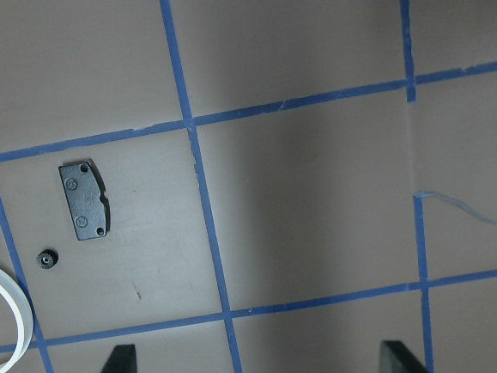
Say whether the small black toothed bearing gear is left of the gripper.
Yes
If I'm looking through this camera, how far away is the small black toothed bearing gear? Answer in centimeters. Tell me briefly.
Estimated at 46.8 cm.
